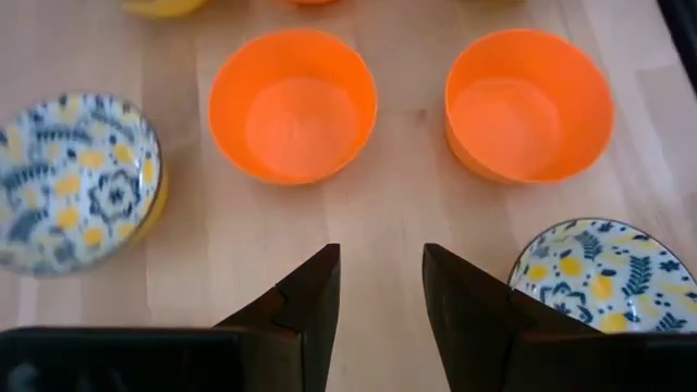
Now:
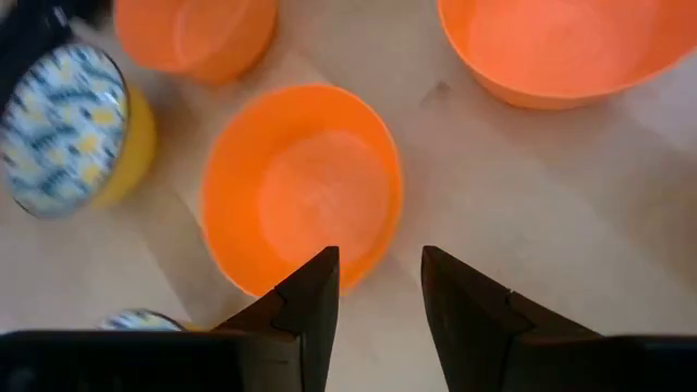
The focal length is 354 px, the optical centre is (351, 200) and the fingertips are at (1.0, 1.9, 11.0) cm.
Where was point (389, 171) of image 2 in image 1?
[356, 138]
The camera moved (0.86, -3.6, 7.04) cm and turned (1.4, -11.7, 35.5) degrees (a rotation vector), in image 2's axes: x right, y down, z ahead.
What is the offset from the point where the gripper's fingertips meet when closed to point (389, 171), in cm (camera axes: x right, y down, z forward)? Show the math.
In image 1: (356, 138)
Lens distortion: small
With the camera's turn undone = (356, 138) rotated by (-1.4, 11.7, -35.5) degrees = (390, 132)
Disparity in y = 132 - 171 = -39 px
Pixels from centre = 132 - 200 = -68 px
Depth = (focal length * move down - pixels from centre * move ahead) / disparity = (354 * (-3.6) - (-68) * 7.04) / (-39) = (-1274.4 - (-478.72)) / (-39) = -795.68 / (-39) = 20.4 cm
Right of the camera = (x - centre x) * depth / focal length = (389 - 351) * 20.4 / 354 = 2.2 cm
Down from the camera = (y - centre y) * depth / focal length = (171 - 200) * 20.4 / 354 = -1.7 cm
Offset = (right, down, depth) - fingertips = (2.2, -1.7, 20.4) - (1.0, 1.9, 11.0) = (1.2, -3.6, 9.4) cm
If I closed now, would that point be between the fingertips? no
